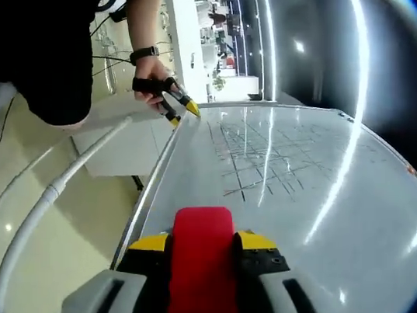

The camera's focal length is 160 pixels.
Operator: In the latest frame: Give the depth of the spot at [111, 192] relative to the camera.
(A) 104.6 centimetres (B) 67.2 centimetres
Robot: (A)
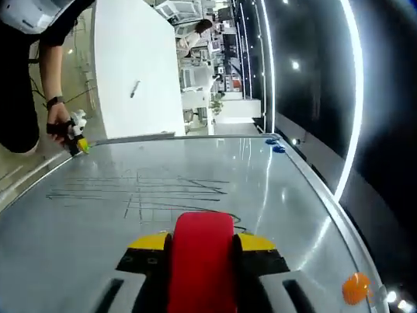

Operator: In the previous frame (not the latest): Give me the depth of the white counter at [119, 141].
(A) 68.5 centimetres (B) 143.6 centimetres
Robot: (A)
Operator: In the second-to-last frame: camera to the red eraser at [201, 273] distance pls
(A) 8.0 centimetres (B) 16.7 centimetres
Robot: (A)
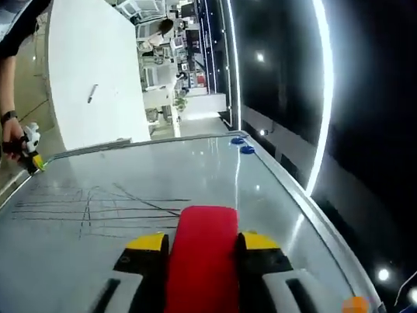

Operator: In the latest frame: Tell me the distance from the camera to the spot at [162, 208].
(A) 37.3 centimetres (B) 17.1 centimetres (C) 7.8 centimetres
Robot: (B)
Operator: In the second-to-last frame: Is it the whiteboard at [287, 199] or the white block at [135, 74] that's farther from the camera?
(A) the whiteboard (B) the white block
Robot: (B)
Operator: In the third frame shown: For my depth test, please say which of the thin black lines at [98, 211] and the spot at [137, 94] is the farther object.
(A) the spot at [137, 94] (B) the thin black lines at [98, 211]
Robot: (A)
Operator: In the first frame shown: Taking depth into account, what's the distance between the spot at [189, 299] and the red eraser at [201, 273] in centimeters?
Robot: 1.9 centimetres
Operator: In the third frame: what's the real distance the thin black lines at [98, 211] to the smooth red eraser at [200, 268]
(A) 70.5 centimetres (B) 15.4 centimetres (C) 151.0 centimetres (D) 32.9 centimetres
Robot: (B)
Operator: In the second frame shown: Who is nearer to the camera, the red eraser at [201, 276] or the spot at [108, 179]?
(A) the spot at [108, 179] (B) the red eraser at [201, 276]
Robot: (B)
